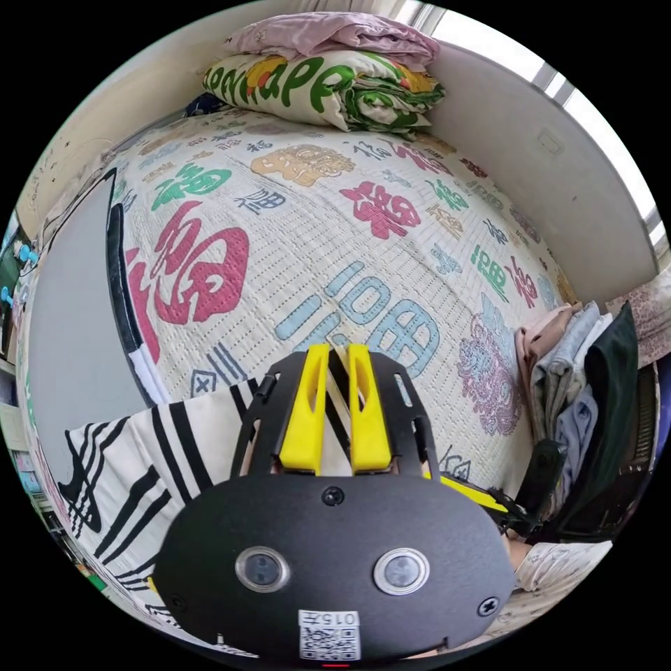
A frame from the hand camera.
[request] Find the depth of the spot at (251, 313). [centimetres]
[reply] About 22.3 cm.
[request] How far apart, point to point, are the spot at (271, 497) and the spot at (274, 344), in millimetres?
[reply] About 185 mm.
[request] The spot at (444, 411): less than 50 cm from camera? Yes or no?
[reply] Yes.
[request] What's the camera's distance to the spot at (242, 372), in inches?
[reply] About 8.0 in.
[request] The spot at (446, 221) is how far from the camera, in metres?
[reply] About 0.368 m.
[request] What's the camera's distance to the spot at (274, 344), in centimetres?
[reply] About 21.8 cm.
